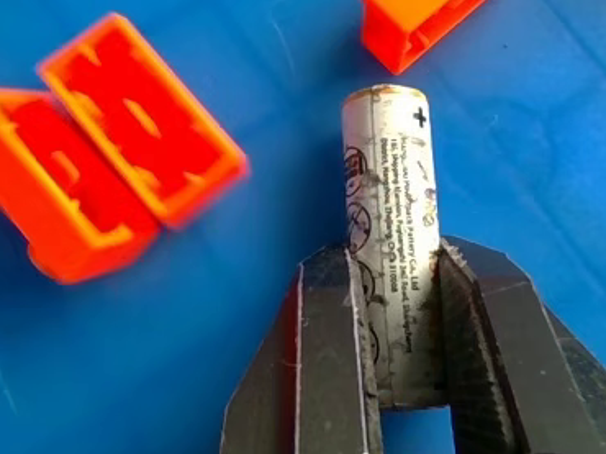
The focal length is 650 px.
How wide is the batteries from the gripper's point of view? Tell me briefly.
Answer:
0.013 meters wide.
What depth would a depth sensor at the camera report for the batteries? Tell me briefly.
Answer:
About 0.095 meters from the camera.
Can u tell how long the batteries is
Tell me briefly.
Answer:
Roughly 0.048 meters.
